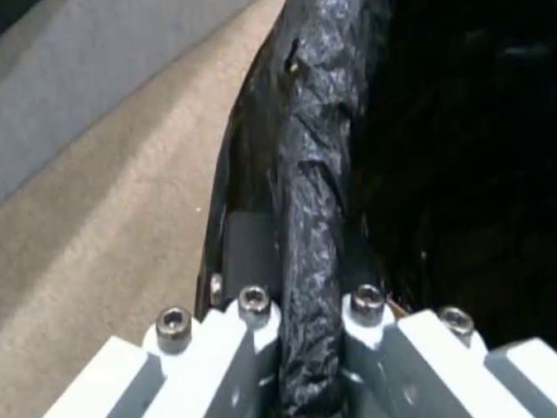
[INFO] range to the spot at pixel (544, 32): 18.8 centimetres
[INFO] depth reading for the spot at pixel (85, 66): 47.9 centimetres
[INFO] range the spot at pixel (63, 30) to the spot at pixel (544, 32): 44.0 centimetres
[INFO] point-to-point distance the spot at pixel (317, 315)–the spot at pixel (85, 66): 48.3 centimetres
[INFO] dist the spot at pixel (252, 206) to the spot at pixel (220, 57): 54.3 centimetres
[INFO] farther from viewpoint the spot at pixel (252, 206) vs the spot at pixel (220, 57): the spot at pixel (220, 57)
